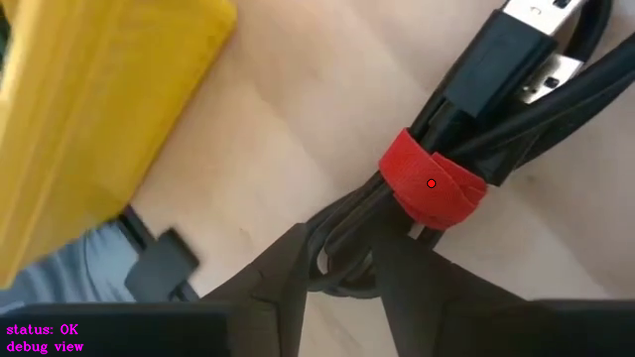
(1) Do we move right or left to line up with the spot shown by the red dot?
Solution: right
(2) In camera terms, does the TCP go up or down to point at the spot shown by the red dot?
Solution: up
